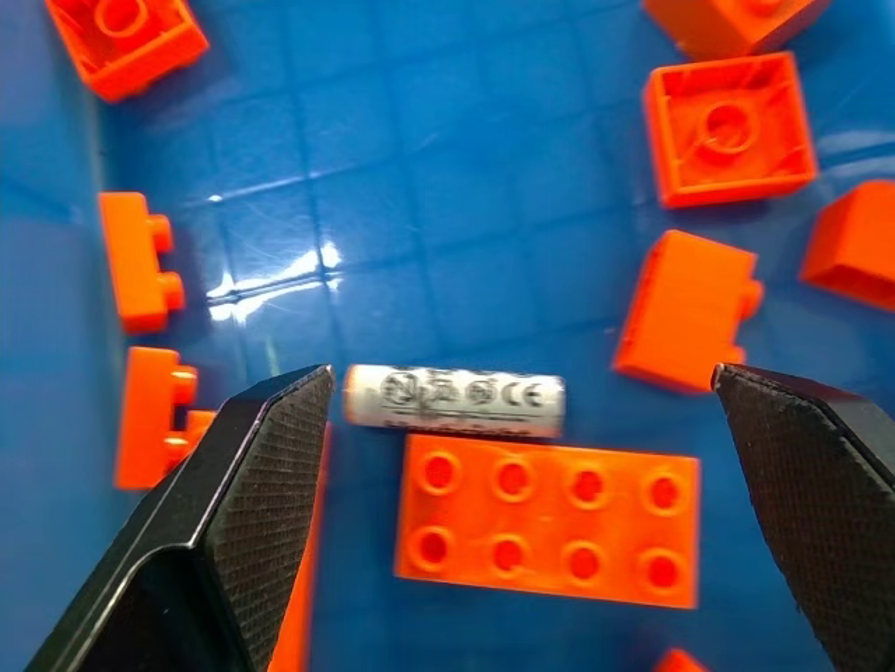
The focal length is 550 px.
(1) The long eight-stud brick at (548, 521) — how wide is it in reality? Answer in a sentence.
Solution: I'd say 29 mm.
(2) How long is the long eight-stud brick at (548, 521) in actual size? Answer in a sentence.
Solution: I'd say 60 mm.
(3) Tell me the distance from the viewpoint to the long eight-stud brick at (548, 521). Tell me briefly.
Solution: Estimated at 111 mm.
